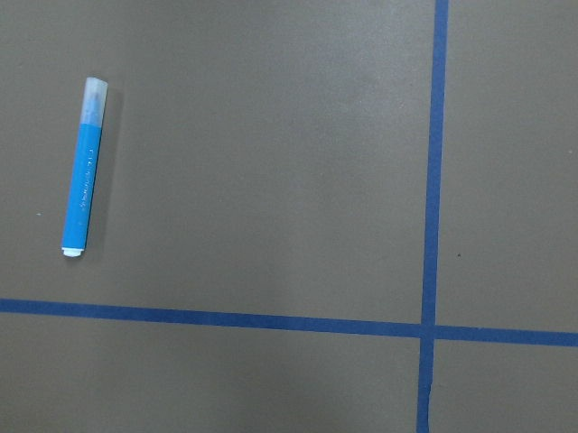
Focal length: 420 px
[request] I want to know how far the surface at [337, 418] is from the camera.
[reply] 11.9 inches
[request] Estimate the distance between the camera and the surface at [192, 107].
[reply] 12.7 inches
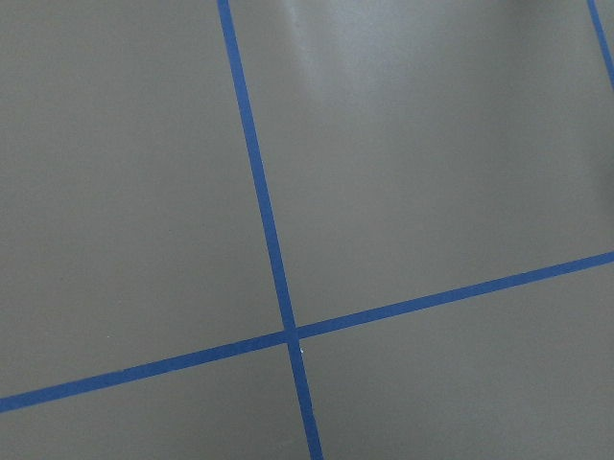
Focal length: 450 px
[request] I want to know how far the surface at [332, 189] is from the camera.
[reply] 15.7 inches
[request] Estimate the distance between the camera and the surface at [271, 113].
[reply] 15.6 inches
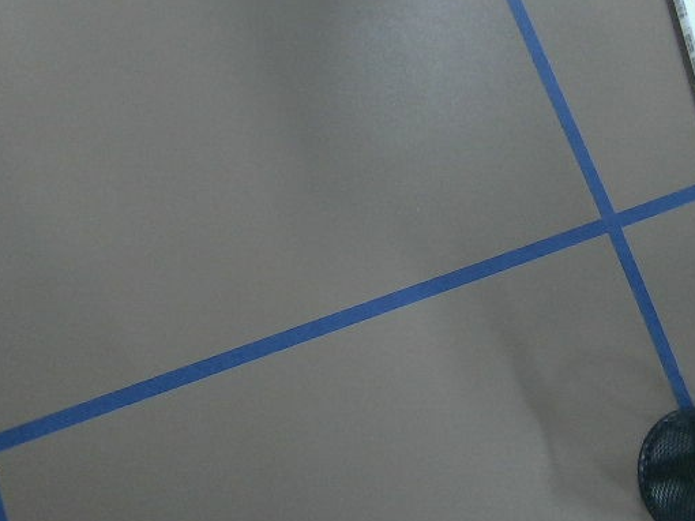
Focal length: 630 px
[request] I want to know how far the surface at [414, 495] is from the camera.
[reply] 14.7 inches
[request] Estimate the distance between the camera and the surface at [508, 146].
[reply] 16.3 inches
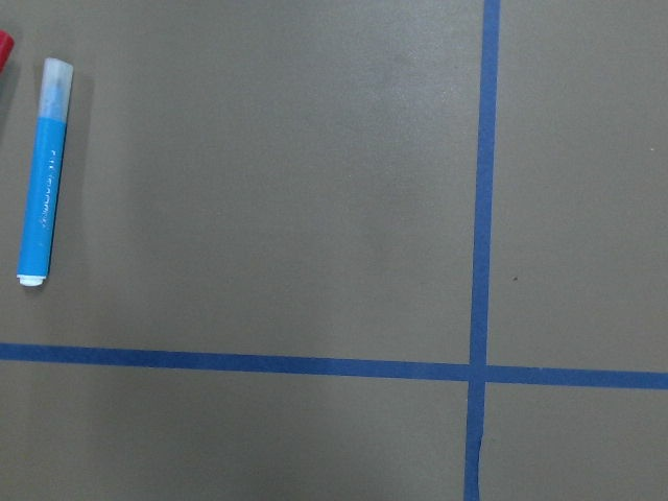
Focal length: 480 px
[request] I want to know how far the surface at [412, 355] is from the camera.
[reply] 11.3 inches
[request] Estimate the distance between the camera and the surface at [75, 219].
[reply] 11.4 inches
